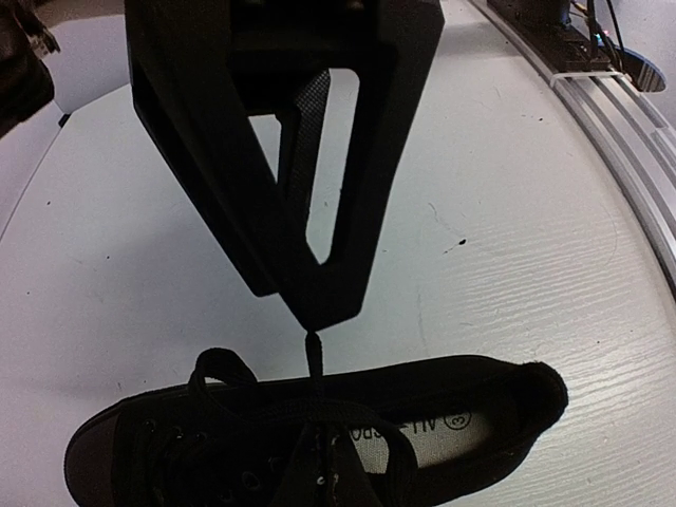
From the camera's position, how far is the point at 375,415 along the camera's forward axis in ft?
0.44

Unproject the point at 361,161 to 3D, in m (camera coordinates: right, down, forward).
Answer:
(0.007, -0.019, 0.076)

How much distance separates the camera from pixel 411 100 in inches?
2.86

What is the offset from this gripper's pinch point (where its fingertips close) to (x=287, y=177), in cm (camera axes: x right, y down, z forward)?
(-1.4, -7.5, 2.3)

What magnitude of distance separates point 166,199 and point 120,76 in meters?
0.42

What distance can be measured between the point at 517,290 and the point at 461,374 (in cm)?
8.0

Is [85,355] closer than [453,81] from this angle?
Yes

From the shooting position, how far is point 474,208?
0.22 meters

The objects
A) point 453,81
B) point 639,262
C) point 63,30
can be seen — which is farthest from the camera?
point 63,30

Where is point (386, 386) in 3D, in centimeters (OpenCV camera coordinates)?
(2.4, 5.8, 14.2)

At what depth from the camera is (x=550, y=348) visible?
6.46 inches

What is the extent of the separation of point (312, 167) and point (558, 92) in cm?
28.8

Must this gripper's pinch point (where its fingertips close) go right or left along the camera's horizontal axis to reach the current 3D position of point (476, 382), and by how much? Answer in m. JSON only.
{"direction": "right", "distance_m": 0.059}

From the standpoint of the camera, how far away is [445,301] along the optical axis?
195 millimetres

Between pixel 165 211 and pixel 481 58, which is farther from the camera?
pixel 481 58

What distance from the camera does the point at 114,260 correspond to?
0.28 m

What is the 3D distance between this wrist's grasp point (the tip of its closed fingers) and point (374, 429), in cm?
5.3

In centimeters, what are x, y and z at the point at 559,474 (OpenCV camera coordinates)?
(11.4, 11.3, 12.8)

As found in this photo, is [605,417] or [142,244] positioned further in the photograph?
[142,244]

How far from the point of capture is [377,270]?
0.22m

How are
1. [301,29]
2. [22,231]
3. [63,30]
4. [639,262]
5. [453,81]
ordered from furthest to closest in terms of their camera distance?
[63,30] > [22,231] > [453,81] > [639,262] > [301,29]

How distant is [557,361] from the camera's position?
15.9 cm

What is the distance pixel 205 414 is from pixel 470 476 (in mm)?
121

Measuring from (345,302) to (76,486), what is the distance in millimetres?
188

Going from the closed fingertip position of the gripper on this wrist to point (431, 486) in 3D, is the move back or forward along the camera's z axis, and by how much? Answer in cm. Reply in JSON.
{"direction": "forward", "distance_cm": 2.0}

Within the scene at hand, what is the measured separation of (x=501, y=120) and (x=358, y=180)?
0.25 m

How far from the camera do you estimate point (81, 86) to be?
1.743 ft
